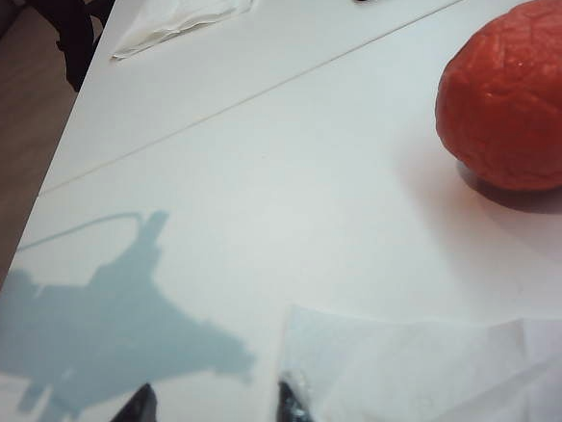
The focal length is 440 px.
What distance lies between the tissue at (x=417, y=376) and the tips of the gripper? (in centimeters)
10.1 cm
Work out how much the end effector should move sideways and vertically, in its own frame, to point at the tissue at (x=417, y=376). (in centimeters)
right by 6.7 cm; down by 5.6 cm
